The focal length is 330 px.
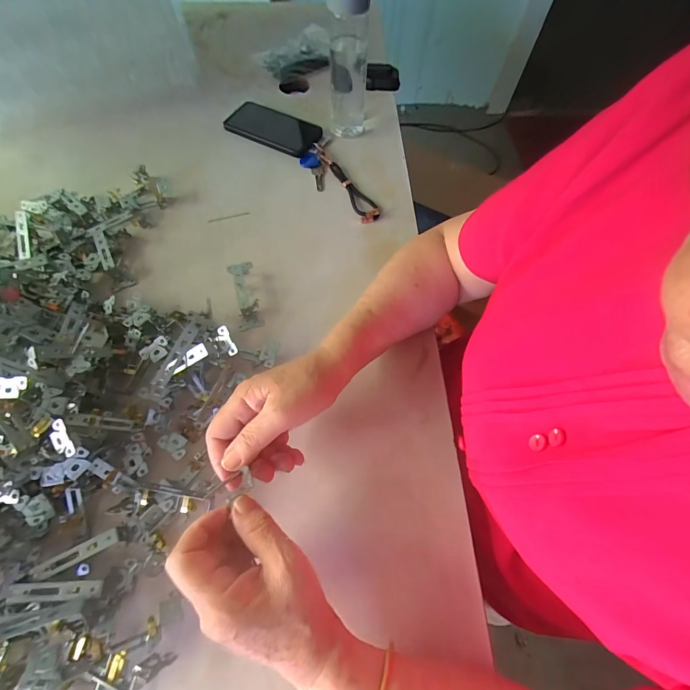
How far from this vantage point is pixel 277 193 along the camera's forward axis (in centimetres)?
53.1

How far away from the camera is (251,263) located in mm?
471

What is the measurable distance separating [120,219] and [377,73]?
0.553 meters

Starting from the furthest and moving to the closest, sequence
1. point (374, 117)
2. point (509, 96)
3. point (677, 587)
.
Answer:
point (509, 96) → point (374, 117) → point (677, 587)

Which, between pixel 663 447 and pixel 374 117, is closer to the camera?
pixel 663 447

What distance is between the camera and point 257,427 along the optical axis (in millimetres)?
266

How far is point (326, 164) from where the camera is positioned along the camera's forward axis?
0.556 metres

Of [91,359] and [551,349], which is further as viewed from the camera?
[91,359]

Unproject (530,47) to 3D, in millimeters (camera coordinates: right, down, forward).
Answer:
(913, -1466, 1639)

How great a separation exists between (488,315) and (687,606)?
0.211 m

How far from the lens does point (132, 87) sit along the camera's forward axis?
0.577 meters

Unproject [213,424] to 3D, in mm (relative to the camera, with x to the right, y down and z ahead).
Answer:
(-114, 68, 287)

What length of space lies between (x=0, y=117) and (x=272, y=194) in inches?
17.49

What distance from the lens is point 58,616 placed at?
26.7 cm

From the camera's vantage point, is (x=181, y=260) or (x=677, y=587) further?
(x=181, y=260)

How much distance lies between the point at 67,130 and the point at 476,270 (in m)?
0.707

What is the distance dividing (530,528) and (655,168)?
23.8 cm

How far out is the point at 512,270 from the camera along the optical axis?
288 millimetres

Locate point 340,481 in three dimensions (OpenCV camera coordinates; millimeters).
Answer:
(-5, 142, 345)

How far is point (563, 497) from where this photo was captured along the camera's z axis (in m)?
0.210

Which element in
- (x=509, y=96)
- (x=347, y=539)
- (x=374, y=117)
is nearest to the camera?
(x=347, y=539)

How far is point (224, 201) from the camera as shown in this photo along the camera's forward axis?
0.508 metres

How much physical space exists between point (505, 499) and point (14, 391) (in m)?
0.417
